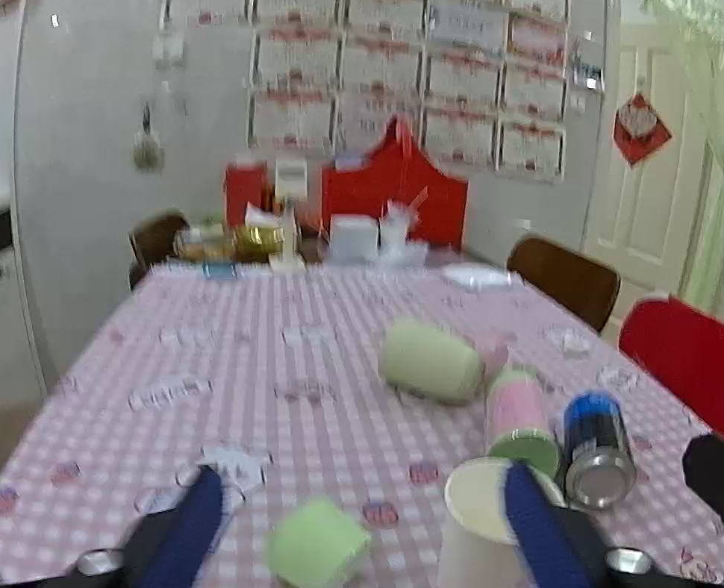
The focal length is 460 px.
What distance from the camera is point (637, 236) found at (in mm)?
2201

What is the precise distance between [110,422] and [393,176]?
3.341 ft

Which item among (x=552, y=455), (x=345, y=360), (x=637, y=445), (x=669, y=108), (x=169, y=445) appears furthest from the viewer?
(x=669, y=108)

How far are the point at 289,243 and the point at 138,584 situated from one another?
0.927m

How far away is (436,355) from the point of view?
487 millimetres

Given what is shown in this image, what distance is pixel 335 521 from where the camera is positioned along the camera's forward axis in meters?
0.256

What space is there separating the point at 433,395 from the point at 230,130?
1.146 m

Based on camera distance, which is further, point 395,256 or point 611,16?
point 611,16

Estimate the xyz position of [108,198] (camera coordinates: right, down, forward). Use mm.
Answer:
(-816, -330, 1315)

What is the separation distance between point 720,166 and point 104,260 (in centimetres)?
263.5

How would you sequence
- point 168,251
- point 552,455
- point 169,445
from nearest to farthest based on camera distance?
point 552,455 < point 169,445 < point 168,251

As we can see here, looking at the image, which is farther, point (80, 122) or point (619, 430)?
point (80, 122)

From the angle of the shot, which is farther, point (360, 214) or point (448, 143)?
point (448, 143)

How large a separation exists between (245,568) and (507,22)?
167.0 centimetres

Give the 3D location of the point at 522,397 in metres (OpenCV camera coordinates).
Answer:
(0.149, 0.093, 0.399)

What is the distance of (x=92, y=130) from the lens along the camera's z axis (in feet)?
4.047

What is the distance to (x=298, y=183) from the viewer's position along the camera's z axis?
922 millimetres

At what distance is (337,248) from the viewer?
1106 mm

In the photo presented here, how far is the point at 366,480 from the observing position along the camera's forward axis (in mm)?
373

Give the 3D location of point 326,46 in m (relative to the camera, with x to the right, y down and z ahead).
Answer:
(-0.108, -0.780, 1.294)

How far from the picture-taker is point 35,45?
3.557 ft

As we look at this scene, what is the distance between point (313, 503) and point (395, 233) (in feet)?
2.948

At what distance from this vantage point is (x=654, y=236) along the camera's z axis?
6.945 feet
